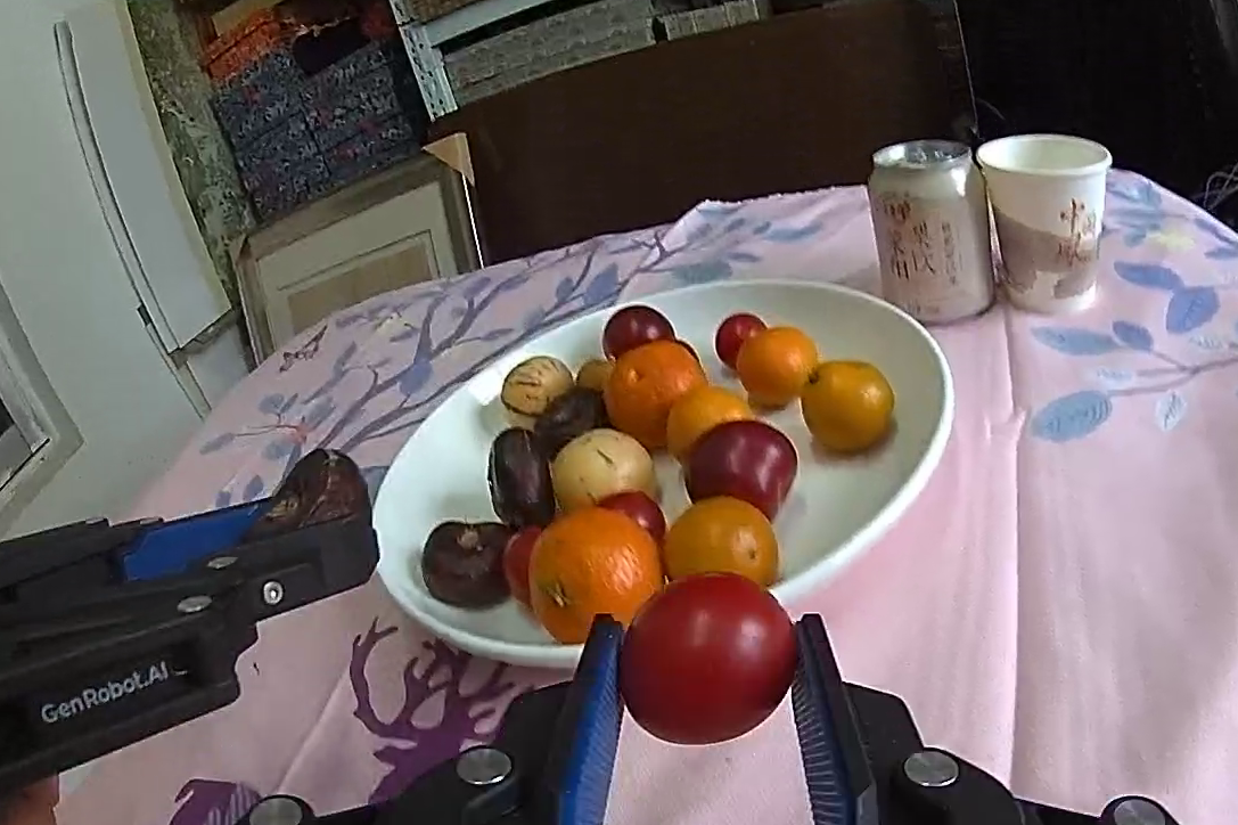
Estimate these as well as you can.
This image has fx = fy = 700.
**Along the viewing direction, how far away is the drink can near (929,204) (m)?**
Estimated at 0.324 m.

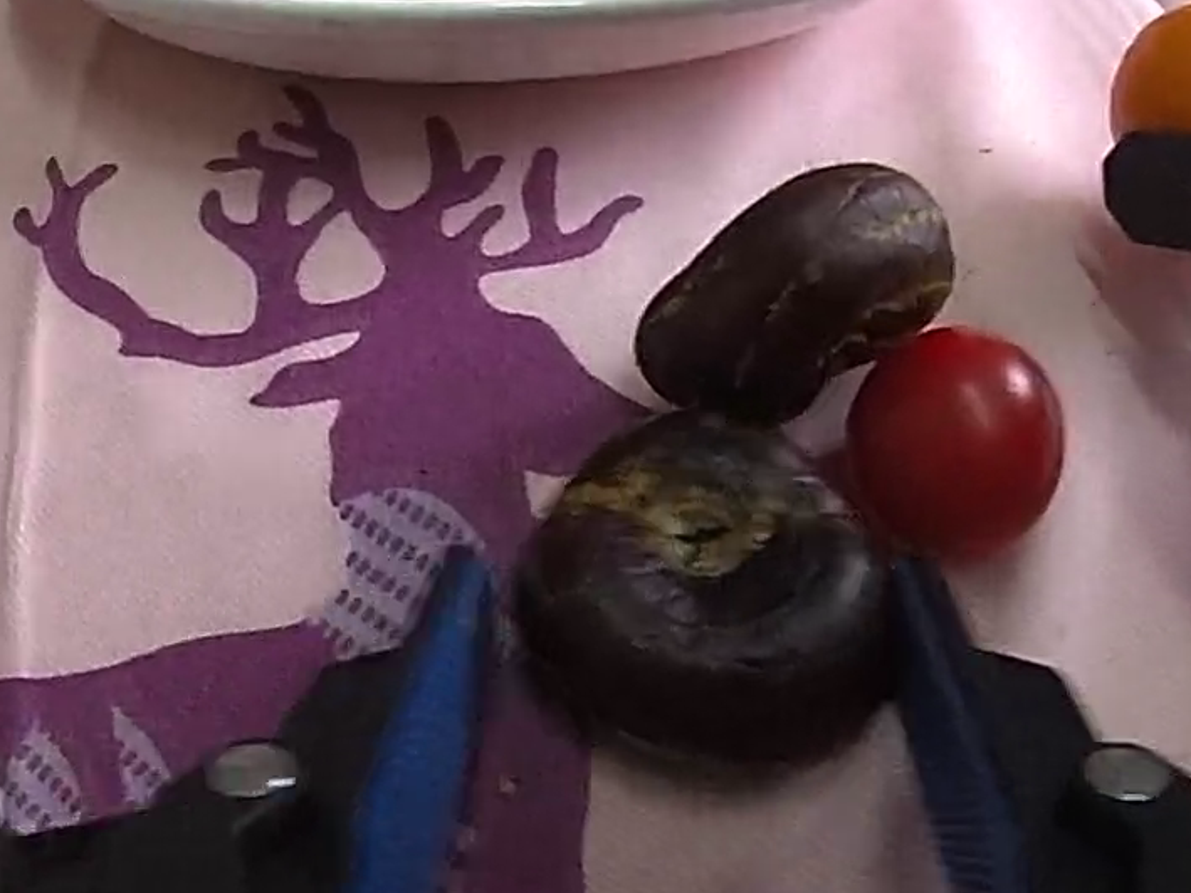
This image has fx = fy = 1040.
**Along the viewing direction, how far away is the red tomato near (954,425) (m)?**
Estimated at 0.122 m.

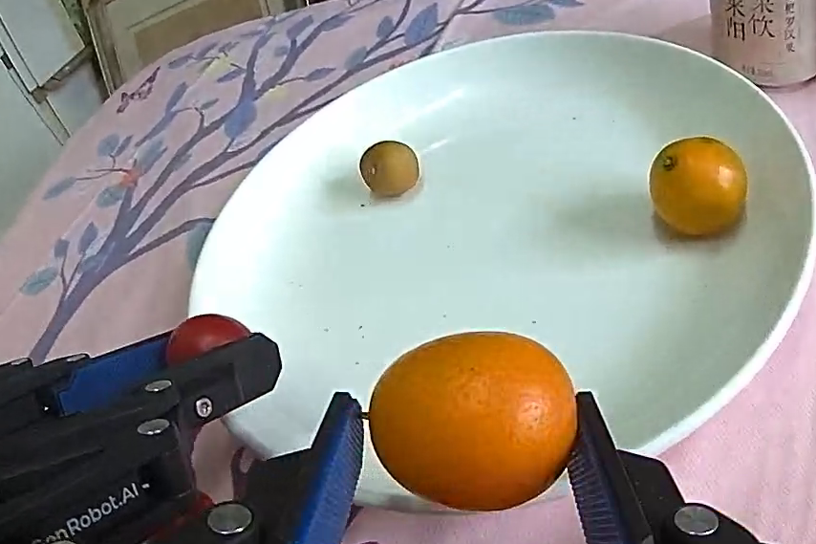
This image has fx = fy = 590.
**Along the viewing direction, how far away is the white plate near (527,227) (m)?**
Estimated at 0.247 m.

